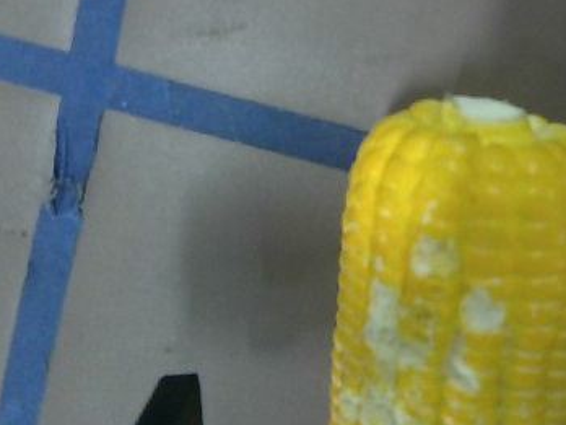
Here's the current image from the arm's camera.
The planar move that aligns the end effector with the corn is 0.6 cm right and 3.4 cm up.
